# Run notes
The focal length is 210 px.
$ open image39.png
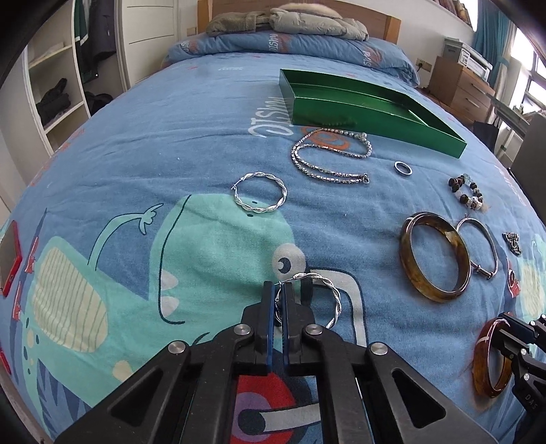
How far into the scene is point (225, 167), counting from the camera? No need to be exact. 172 mm
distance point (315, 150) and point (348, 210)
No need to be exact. 76 mm
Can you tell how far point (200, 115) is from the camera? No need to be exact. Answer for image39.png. 239 mm
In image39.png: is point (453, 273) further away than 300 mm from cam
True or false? false
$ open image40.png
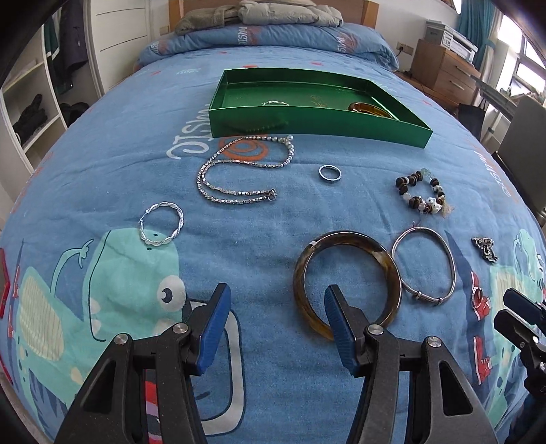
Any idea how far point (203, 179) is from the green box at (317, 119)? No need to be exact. 139 mm
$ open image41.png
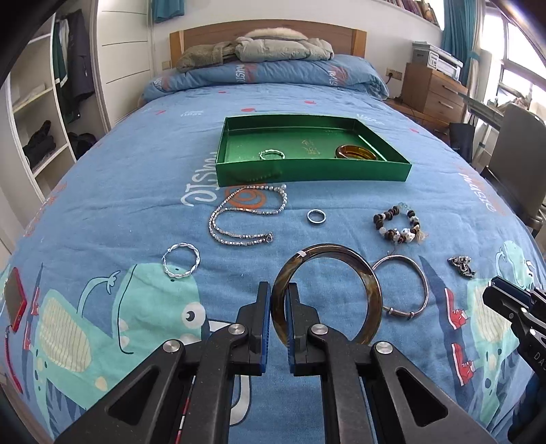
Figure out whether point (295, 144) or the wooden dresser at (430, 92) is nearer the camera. point (295, 144)
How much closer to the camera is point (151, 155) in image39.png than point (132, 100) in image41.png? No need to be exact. 879 mm
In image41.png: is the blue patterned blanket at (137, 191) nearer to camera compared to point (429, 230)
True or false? false
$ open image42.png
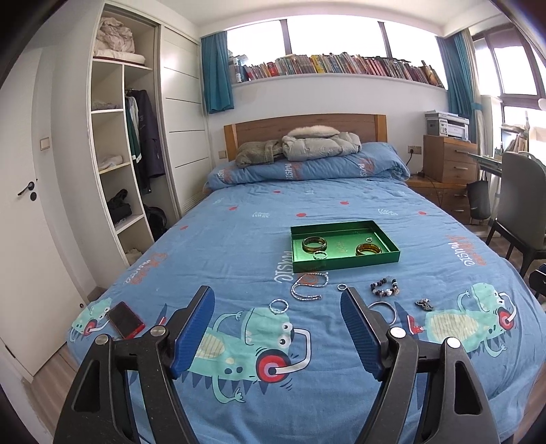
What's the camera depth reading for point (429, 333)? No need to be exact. 298 mm
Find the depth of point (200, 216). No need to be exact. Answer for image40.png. 156 mm
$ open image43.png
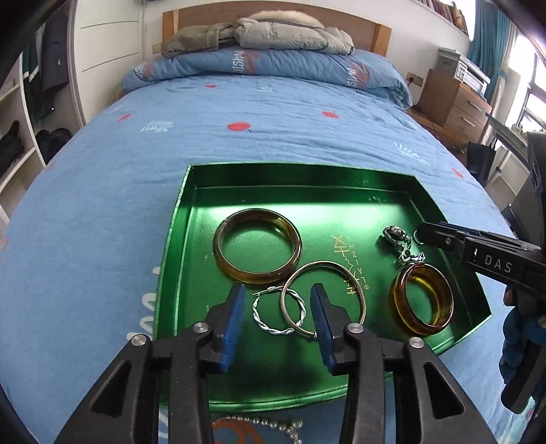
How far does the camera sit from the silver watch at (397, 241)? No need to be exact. 196 mm
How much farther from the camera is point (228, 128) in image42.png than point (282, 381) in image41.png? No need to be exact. 1729 mm
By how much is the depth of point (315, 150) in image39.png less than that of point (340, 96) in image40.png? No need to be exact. 120 mm
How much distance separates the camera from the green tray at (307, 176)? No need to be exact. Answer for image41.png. 276 mm
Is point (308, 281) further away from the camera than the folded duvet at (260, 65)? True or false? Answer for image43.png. false
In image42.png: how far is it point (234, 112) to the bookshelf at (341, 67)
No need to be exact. 1172 mm
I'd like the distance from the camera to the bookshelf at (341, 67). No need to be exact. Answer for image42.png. 1489 mm
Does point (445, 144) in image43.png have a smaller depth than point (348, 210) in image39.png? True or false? false
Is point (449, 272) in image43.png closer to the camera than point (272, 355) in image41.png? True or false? false
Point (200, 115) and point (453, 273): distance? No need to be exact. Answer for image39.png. 332 mm
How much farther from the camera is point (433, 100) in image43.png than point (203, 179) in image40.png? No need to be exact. 881 mm
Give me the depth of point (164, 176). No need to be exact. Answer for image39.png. 165 mm
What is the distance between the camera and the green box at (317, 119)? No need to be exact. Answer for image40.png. 207 mm
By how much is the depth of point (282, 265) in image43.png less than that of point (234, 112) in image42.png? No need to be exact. 1669 mm
